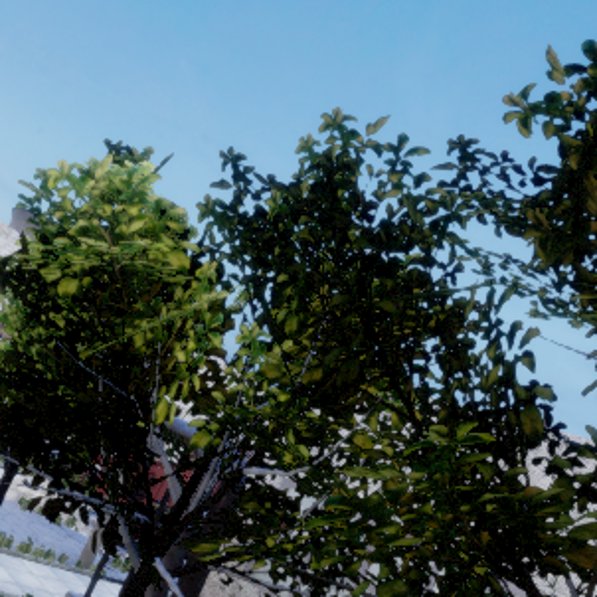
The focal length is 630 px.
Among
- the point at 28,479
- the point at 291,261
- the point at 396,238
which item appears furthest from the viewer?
the point at 28,479

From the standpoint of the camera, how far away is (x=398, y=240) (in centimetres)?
539

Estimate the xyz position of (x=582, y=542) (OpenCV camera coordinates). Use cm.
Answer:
(192, 173, 496)

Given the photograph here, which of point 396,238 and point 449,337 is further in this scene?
point 449,337

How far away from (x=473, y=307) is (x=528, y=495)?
6.13 feet

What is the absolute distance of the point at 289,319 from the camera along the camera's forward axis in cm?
589

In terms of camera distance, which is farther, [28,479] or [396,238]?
[28,479]

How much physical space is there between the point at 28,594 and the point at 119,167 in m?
9.60

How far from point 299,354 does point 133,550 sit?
406 cm

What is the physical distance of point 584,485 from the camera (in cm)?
708

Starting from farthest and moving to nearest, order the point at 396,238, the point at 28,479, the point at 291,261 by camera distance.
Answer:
the point at 28,479, the point at 291,261, the point at 396,238

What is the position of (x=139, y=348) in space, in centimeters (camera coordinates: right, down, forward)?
(-181, 57, 688)

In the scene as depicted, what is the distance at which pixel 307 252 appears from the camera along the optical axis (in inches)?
227

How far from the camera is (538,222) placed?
527 centimetres

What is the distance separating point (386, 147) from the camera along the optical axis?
6149mm

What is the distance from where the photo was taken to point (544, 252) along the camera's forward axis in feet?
17.0

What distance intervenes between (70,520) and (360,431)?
20.2m

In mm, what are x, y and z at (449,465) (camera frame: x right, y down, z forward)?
(910, 1069, 4316)

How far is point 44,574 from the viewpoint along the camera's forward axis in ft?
53.8

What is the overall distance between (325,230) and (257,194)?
0.74m

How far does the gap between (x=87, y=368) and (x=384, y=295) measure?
2762 millimetres

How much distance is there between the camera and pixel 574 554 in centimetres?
610
